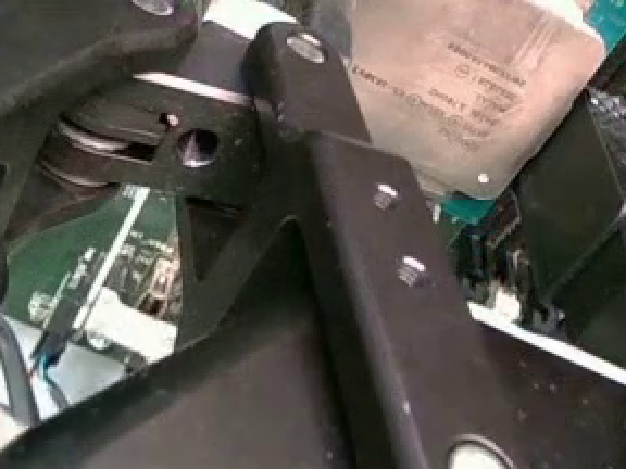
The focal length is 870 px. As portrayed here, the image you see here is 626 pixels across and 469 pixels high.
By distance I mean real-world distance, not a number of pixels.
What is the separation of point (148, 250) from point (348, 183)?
0.491 ft

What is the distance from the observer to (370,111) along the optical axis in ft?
0.471

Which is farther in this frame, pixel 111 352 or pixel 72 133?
pixel 111 352

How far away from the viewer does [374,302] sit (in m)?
0.072

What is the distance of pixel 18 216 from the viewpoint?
0.098 meters

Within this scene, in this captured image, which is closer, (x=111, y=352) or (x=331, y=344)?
(x=331, y=344)

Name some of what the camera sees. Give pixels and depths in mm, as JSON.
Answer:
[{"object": "cpu", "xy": [485, 66], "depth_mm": 138}]

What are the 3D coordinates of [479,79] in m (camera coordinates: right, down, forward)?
(0.027, -0.026, 0.139)

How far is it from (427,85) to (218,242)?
0.052 m

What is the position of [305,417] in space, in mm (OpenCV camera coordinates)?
(0, 14, 68)

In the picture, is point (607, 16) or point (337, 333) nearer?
point (337, 333)

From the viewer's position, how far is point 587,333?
11.8 centimetres

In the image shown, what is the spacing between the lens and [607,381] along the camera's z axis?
90mm

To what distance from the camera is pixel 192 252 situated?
0.350 feet

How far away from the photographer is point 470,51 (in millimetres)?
136

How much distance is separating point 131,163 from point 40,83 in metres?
0.021

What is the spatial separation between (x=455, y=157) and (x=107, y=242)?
0.356 feet

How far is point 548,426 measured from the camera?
8.0 centimetres
